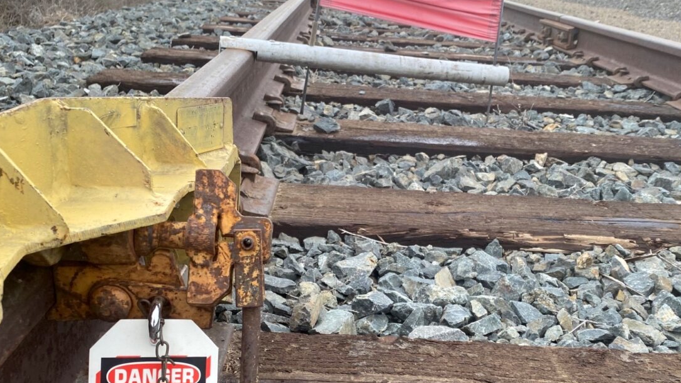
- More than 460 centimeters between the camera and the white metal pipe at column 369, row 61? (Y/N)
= N
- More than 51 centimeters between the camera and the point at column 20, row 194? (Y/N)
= Y
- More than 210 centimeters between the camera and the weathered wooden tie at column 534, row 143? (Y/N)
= Y
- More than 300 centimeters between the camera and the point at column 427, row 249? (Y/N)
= N
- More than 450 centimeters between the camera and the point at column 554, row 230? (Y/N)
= N
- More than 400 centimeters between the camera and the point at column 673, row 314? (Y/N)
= N
